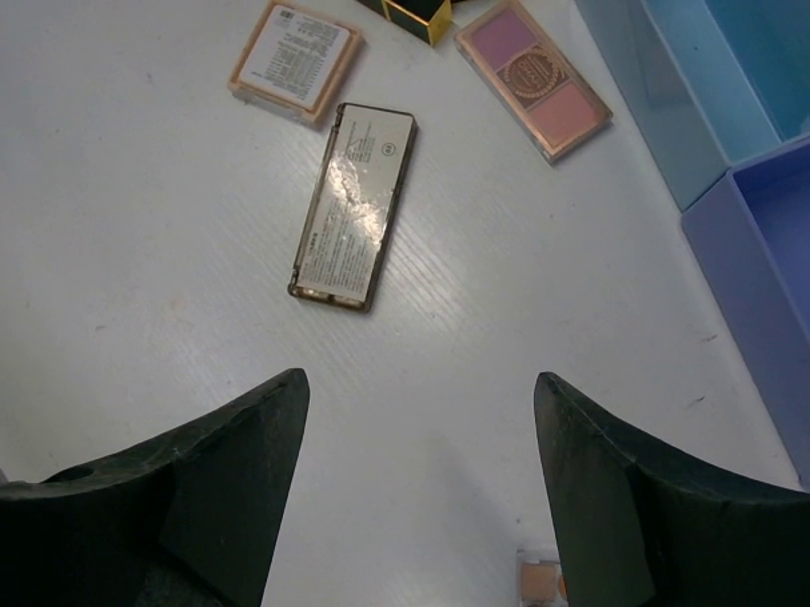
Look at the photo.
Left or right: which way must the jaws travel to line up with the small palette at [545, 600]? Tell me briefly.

The lateral correction needed for the small palette at [545, 600] is to the right.

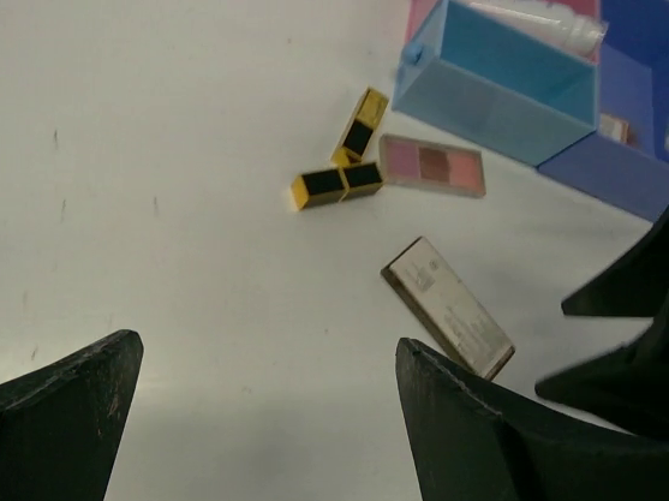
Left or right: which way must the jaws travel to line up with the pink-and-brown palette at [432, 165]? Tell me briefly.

The lateral correction needed for the pink-and-brown palette at [432, 165] is to the right.

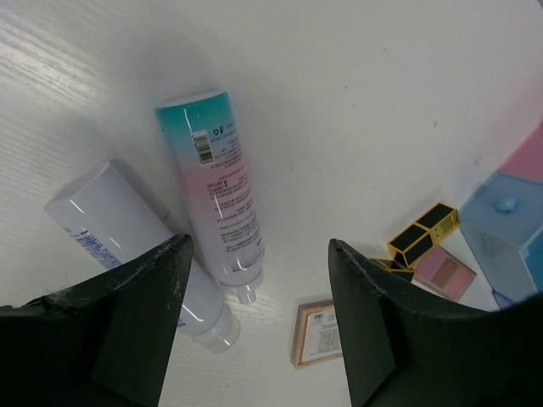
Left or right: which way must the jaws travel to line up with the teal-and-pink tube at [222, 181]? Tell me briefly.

The lateral correction needed for the teal-and-pink tube at [222, 181] is to the left.

